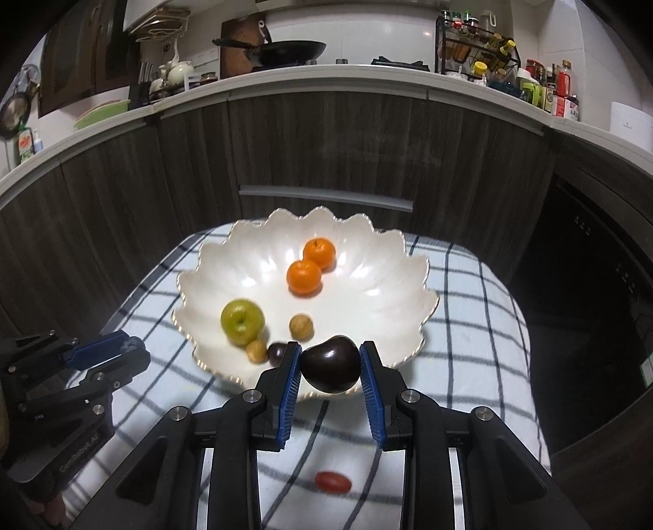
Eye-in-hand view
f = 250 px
Operator: How far is the surface at (524, 413) from where the picture was taken?
Robot: 0.175 metres
Operator: How far is the surface at (139, 225) from me, looking through this camera?
Robot: 0.752 metres
Operator: i need the depth for the surface at (503, 328)
Robot: 0.267 metres
Operator: If you measured from the camera, how much farther would the surface at (287, 66) be than the surface at (512, 132)?
Robot: 0.197 metres
